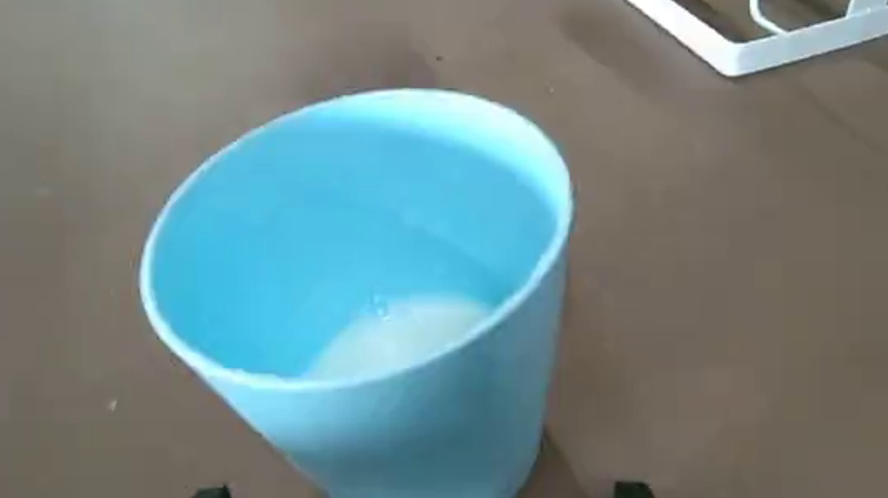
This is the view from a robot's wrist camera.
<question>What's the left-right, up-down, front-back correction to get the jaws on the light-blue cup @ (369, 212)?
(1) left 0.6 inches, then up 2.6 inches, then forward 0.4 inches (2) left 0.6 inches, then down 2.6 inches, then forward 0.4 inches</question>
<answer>1</answer>
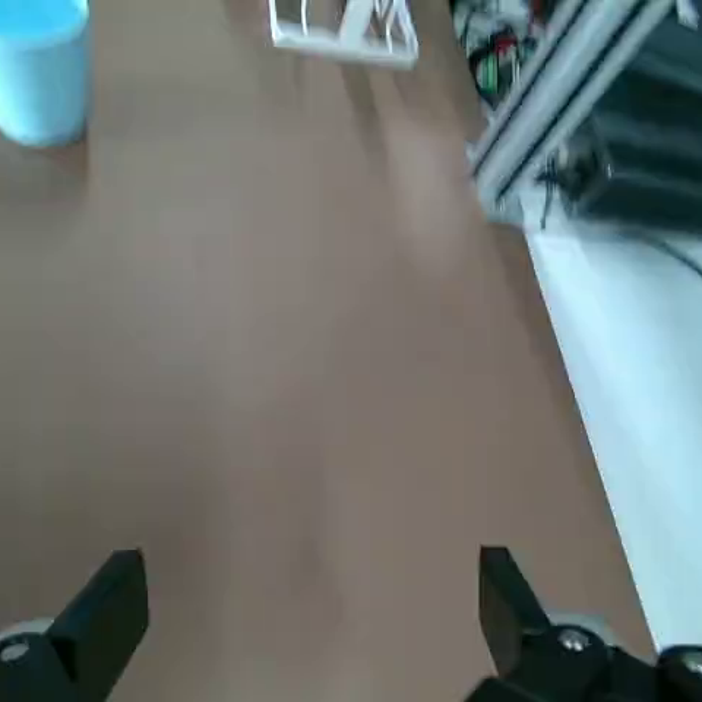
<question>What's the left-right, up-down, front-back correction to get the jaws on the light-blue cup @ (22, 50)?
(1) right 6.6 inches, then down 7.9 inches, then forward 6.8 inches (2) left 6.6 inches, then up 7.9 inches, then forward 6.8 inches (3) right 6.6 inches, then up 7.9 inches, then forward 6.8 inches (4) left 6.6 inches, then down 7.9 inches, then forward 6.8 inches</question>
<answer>2</answer>
